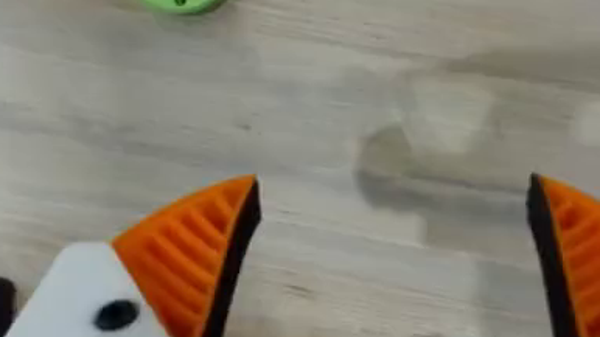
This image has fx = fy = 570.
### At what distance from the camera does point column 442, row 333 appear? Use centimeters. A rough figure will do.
about 46 cm

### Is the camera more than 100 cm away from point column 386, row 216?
nope

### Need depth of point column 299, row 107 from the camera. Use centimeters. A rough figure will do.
about 46 cm

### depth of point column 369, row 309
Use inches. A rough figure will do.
about 19 in

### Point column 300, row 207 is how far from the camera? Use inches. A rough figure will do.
about 19 in

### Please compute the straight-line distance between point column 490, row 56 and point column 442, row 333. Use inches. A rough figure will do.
about 9 in

